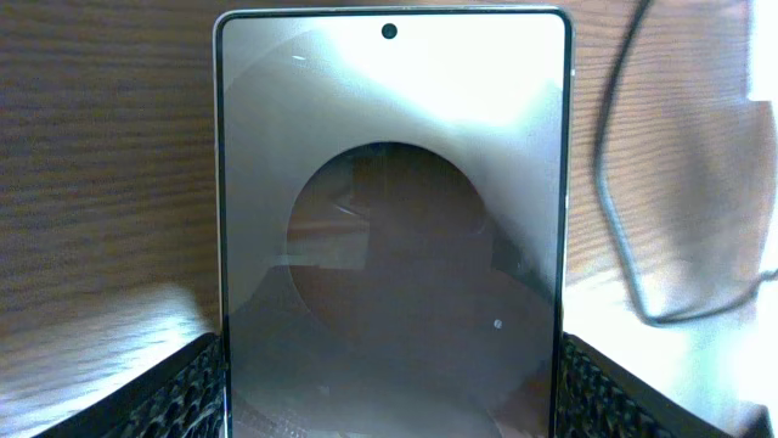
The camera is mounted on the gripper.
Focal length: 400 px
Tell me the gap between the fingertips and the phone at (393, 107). 58 mm
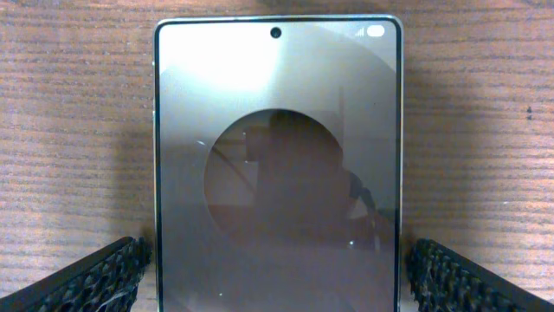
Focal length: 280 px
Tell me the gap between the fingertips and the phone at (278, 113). 48 mm
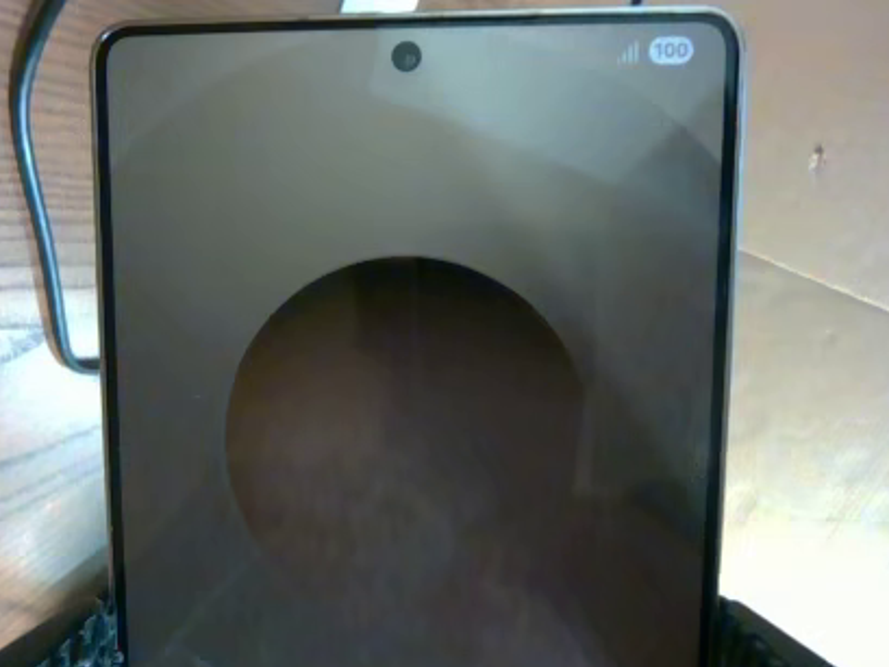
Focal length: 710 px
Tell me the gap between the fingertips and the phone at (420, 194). 58 mm
